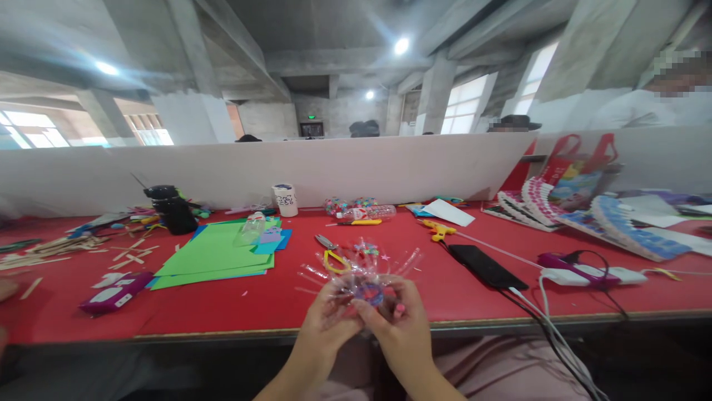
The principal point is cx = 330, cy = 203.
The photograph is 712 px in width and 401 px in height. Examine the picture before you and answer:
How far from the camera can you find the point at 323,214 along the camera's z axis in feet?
2.584

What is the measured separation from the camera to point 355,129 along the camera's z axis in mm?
1202

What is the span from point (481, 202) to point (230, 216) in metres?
1.203

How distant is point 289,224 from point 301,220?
55 mm

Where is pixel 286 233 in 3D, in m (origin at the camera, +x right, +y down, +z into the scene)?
(-0.157, 0.141, 0.634)

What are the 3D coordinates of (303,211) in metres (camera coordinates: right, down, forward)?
(-0.127, 0.053, 0.825)

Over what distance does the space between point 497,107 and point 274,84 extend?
5819mm

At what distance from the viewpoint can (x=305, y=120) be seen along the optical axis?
7956 millimetres

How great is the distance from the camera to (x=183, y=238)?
639 mm

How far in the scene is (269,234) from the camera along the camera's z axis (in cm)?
62.7

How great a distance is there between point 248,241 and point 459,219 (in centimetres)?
76.1

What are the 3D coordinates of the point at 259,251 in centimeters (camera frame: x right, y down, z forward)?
(-21.5, 19.1, 53.4)

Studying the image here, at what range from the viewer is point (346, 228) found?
65.3 centimetres

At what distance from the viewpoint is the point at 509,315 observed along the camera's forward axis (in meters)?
0.320

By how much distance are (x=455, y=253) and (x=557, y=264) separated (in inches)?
7.54

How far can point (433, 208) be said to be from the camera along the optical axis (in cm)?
73.1

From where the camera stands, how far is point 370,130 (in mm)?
1197
